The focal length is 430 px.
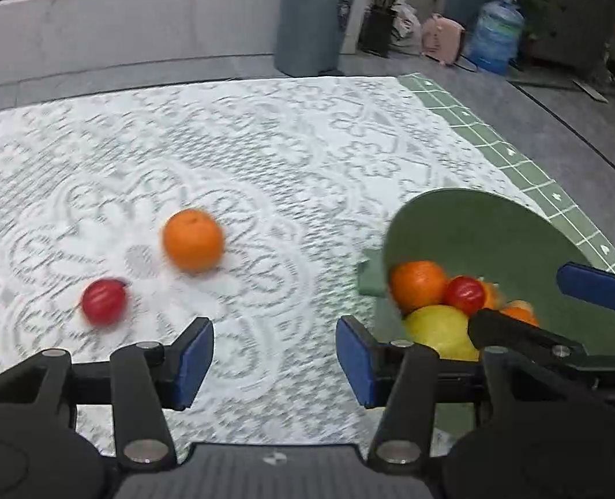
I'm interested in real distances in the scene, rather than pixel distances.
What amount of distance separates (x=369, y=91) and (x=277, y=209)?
312mm

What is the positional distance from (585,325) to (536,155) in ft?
4.96

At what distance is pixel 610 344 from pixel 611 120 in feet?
9.48

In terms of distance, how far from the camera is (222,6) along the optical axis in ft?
4.46

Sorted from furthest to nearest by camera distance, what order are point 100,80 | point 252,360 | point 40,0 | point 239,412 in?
point 100,80 > point 40,0 > point 252,360 > point 239,412

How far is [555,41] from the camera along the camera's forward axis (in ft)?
7.49

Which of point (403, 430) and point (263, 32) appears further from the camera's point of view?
point (263, 32)

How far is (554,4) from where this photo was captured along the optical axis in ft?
6.69

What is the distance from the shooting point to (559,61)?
2444 millimetres

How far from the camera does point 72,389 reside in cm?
8.3

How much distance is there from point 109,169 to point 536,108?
7.213ft

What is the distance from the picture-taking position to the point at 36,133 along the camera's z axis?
388 millimetres

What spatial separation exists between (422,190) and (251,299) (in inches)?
9.25

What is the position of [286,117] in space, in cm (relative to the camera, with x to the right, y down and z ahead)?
(-2.4, -15.6, 49.5)

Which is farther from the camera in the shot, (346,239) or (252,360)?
(346,239)

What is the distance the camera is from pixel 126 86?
1.27 metres

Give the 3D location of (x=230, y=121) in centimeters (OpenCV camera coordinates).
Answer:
(-8.6, -14.5, 46.6)

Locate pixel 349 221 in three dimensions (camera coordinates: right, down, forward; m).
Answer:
(0.038, -0.025, 0.388)

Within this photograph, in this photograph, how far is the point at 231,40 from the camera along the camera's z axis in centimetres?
147.6

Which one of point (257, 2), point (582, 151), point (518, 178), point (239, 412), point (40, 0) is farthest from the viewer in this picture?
point (582, 151)

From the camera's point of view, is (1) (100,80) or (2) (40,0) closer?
(2) (40,0)

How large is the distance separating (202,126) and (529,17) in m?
2.51

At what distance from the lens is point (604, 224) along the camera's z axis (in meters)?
1.32
